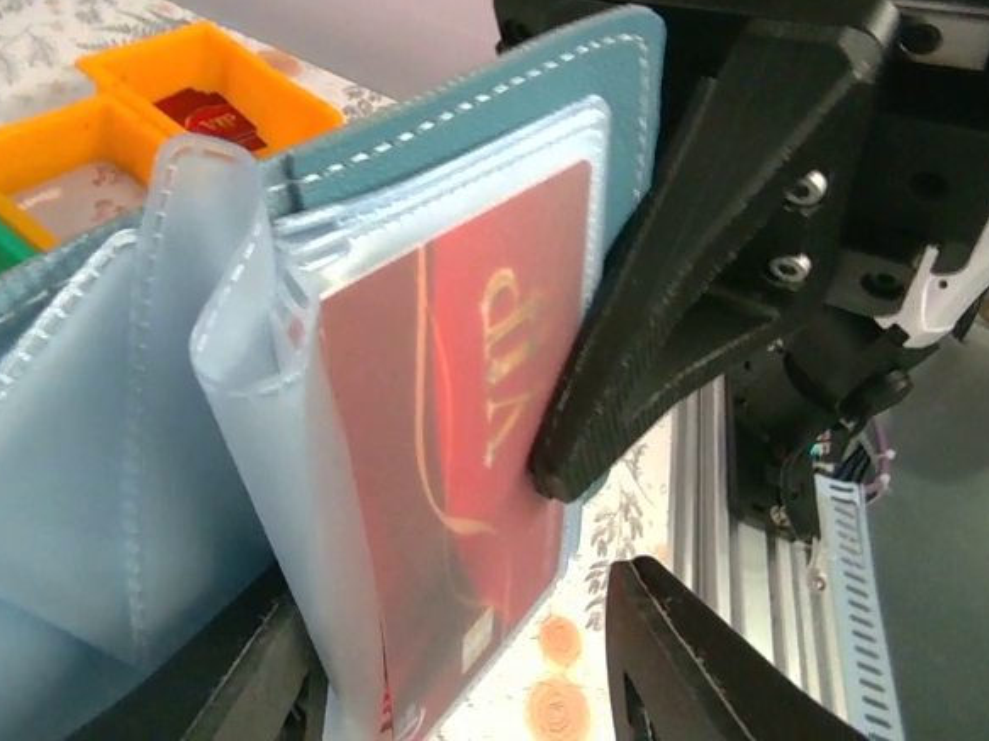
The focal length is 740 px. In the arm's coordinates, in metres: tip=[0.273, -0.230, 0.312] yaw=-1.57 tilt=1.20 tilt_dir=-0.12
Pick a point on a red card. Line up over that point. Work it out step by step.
Red card: at (465, 419)
Going straight down, the gripper lands at: (440, 637)
Gap right in the picture ≈ -0.006 m, after correcting for the viewing angle (in raw pixels, the point is right of the landing spot)
Gap up in the picture ≈ 0.018 m
Picture right, in the arm's axes = (cos(yaw), sin(yaw)) = (cos(-1.57), sin(-1.57)) = (0.001, -1.000)
Picture up, in the arm's axes = (-sin(yaw), cos(yaw)) = (1.000, 0.001)
Move = gap right × picture right + gap up × picture up = -0.006 × (0.001, -1.000) + 0.018 × (1.000, 0.001) = (0.018, 0.006) m
Goal = tip + move = (0.273, -0.230) + (0.018, 0.006) = (0.291, -0.224) m
Length of the move = √(0.018² + 0.006²) = 0.019 m
Lined up before the move (within 0.02 m)? 0.019 < 0.02, so yes
